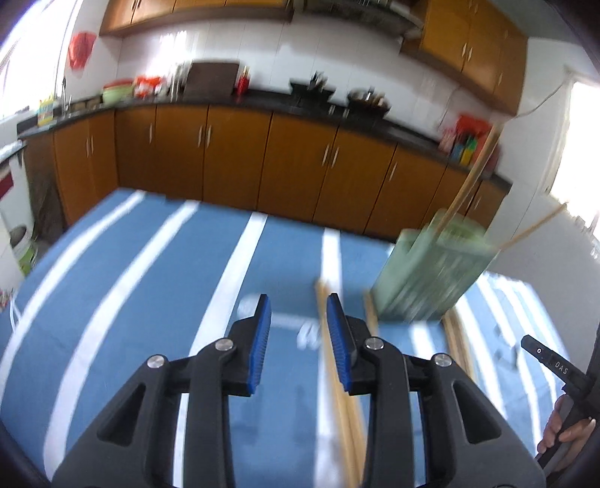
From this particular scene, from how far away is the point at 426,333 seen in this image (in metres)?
0.275

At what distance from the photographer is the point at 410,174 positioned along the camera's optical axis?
131.3cm

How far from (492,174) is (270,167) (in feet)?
6.178

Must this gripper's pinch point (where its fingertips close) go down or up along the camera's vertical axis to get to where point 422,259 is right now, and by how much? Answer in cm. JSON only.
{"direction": "up", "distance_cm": 2.0}

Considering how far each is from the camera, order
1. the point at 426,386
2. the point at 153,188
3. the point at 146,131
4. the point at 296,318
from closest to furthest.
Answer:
1. the point at 426,386
2. the point at 296,318
3. the point at 146,131
4. the point at 153,188

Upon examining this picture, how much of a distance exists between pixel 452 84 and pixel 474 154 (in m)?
0.668

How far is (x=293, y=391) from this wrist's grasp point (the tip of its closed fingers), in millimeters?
119

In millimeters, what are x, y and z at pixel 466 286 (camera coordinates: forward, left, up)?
(245, -223, -55)

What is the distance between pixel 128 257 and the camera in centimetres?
26.0

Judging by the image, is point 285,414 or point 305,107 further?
point 305,107

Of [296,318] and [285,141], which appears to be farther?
[285,141]

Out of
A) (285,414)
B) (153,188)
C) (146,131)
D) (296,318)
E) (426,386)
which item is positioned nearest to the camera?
(426,386)

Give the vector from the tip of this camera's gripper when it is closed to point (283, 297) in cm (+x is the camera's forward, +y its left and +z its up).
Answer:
(15.0, 2.0, -3.1)

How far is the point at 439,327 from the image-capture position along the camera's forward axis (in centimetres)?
28.6

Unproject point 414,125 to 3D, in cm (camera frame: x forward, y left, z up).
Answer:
(159.1, -98.0, 101.4)

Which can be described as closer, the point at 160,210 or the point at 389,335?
the point at 389,335

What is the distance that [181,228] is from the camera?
1.106ft

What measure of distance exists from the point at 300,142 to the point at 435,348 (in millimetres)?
1224

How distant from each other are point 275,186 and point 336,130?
19.81 inches

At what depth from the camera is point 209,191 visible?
1402 millimetres

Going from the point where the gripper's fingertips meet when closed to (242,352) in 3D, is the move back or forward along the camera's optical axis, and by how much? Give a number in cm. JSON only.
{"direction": "back", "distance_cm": 5.5}

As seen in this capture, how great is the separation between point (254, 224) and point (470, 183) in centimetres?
32.8

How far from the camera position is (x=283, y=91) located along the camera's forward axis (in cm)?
148.3

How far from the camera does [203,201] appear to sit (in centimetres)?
144.3

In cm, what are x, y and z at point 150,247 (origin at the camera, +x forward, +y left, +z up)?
(28.7, 21.8, -0.4)

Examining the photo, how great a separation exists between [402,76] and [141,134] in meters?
1.987

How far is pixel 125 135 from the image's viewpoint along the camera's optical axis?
111.0cm
